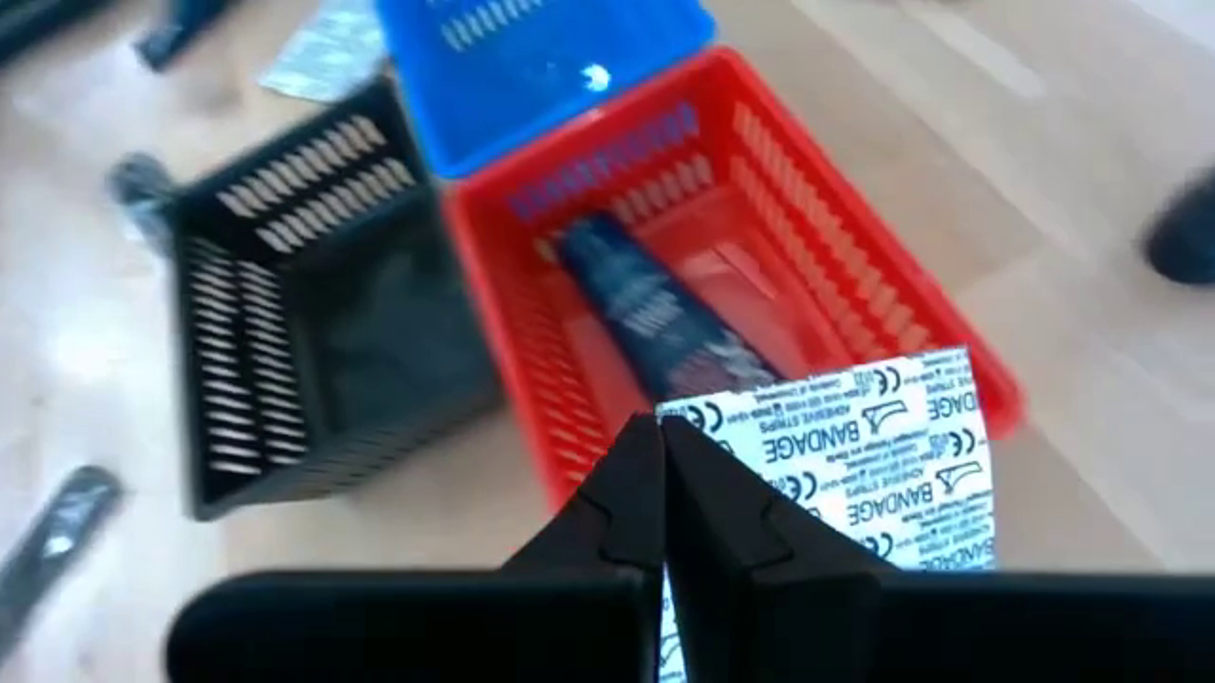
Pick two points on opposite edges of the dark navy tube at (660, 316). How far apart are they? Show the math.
Real size: about 3.1 cm
Opposite edges: (625, 353), (687, 289)
Size in pixels = sqrt((687 - 625)^2 + (353 - 289)^2) = 89 px
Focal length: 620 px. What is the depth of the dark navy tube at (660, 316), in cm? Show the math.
Depth = focal length * real size / size in pixels = 620 * 3.1 / 89 = 21.6 cm
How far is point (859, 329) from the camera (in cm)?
19.7
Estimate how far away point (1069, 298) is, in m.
0.200
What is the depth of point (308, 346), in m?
0.276
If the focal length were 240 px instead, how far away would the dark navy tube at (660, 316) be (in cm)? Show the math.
Depth = focal length * real size / size in pixels = 240 * 3.1 / 89 = 8.4 cm
